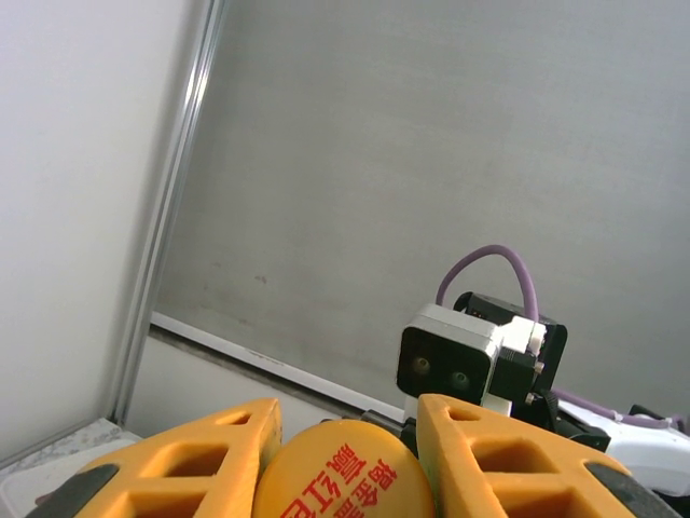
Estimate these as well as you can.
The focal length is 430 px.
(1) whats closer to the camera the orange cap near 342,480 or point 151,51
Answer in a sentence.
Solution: Measured from the camera, the closer of the orange cap near 342,480 and point 151,51 is the orange cap near 342,480.
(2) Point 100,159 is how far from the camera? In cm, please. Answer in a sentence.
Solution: The estimated depth of point 100,159 from the camera is 75 cm.
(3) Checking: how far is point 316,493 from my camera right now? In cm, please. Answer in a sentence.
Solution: The distance between the lens and point 316,493 is 7 cm.
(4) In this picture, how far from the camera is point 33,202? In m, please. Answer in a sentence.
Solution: Looking through the camera, point 33,202 is about 0.66 m away.
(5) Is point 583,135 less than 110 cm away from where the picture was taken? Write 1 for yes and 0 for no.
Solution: 1
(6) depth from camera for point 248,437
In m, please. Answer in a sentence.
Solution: The depth of point 248,437 is 0.07 m.
